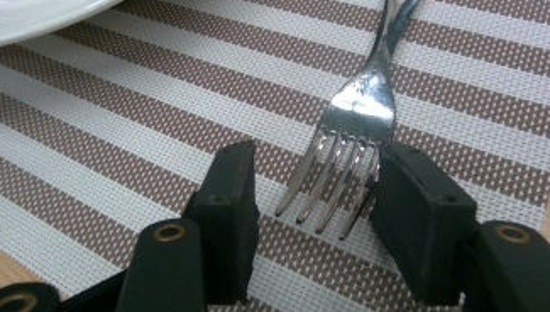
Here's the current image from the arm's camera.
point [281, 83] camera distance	13.1 cm
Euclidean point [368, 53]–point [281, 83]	3.3 cm
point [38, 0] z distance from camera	15.8 cm
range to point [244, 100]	13.1 cm
